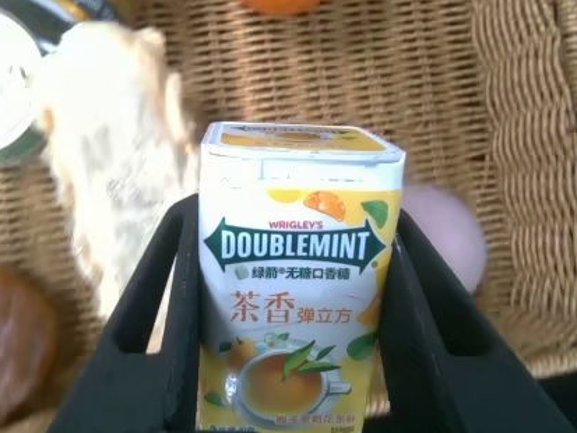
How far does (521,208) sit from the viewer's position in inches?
9.92

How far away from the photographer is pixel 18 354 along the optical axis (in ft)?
0.561

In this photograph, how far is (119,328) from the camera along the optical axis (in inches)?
3.50

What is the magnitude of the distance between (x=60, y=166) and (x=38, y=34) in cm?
6.7

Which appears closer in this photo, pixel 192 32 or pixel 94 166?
pixel 94 166

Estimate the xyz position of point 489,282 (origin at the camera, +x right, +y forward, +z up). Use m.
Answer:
(0.112, 0.263, -0.038)

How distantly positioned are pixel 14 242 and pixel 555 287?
270mm

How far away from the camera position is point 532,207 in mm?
245

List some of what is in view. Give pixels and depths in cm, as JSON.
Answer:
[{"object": "small white carton", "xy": [292, 268], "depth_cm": 10.6}]

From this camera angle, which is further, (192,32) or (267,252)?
(192,32)

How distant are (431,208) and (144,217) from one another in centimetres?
12.1

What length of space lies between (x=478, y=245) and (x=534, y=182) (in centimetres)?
6.3

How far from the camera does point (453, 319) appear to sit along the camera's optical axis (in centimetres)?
10.2

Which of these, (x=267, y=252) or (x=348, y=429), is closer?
(x=267, y=252)

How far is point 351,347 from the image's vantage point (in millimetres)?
116

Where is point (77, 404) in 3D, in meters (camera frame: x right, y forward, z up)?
(-0.036, 0.072, -0.032)

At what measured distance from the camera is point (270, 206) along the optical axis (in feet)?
0.328

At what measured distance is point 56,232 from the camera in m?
0.221
